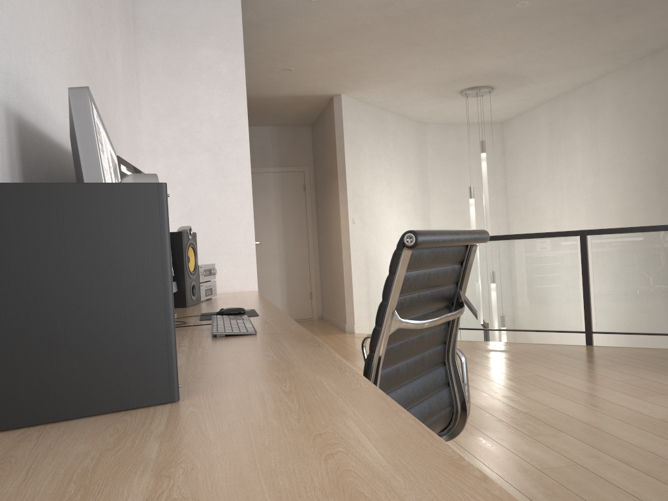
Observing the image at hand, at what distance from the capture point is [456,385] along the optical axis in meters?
1.62

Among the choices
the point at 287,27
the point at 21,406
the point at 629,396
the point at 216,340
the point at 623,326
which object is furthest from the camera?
the point at 623,326

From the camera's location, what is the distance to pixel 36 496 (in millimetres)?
538

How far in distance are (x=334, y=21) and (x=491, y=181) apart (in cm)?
486

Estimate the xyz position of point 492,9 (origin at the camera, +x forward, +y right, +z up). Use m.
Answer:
(4.37, 1.20, 1.82)

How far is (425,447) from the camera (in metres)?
0.61

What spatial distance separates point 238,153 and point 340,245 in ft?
11.3

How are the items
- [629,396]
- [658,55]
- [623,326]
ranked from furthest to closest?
[658,55] → [623,326] → [629,396]

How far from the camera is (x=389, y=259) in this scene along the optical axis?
7286 millimetres

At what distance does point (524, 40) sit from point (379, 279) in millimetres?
3146

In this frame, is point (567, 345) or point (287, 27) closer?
point (287, 27)

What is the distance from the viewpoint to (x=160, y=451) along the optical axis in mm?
643

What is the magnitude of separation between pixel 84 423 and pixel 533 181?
7.85m

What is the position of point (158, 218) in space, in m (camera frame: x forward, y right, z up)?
(0.85, -0.26, 0.05)

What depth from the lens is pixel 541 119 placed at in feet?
25.0

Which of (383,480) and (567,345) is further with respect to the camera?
(567,345)

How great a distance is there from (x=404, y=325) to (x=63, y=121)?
102cm

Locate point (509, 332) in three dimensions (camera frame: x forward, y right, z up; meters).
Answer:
(8.65, 2.62, -1.22)

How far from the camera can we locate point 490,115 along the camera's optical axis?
318 inches

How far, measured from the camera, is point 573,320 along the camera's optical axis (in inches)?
200

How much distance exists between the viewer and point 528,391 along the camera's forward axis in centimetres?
362

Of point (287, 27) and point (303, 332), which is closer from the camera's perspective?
point (303, 332)

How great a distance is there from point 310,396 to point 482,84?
6214 millimetres
